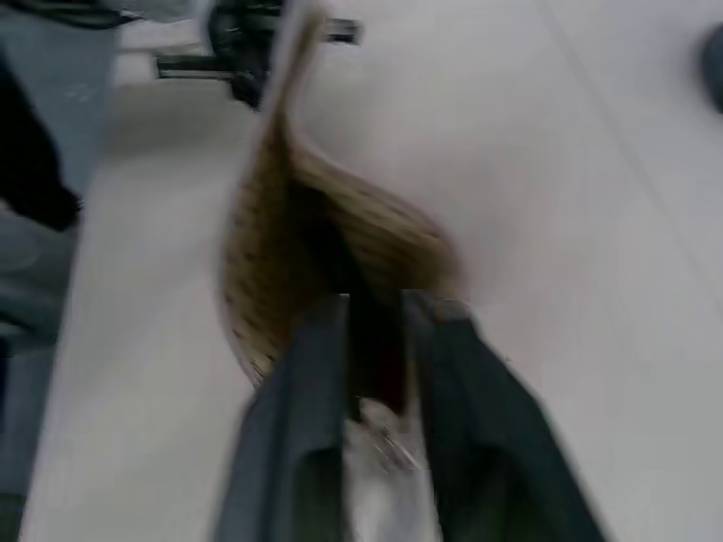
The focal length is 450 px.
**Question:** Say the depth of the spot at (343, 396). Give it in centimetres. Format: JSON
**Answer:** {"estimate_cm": 6.4}

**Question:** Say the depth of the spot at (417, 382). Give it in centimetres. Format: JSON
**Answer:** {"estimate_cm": 7.6}

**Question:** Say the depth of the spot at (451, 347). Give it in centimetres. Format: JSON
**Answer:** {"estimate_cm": 7.2}

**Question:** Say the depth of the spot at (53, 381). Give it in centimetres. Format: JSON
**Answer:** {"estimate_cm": 23.5}

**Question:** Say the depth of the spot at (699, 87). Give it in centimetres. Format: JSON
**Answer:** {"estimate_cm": 38.3}

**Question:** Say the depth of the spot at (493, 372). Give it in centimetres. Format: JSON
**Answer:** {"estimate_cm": 6.9}

